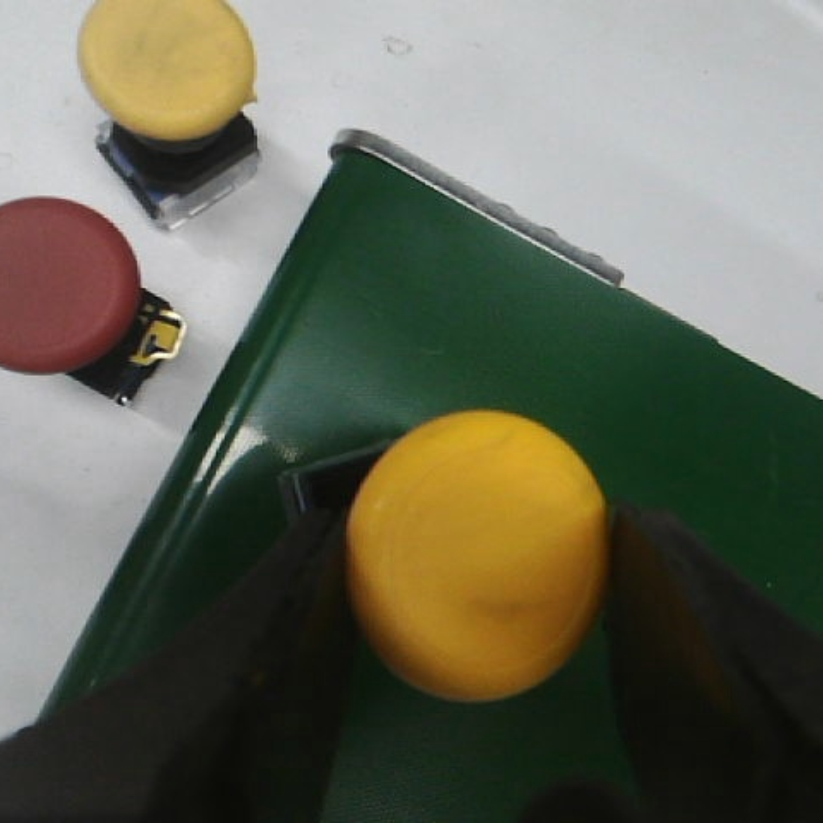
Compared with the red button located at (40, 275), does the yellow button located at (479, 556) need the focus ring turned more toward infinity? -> No.
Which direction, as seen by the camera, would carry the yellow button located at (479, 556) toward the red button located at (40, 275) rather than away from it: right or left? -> Left.
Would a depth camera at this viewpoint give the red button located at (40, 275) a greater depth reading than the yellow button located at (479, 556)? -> Yes.
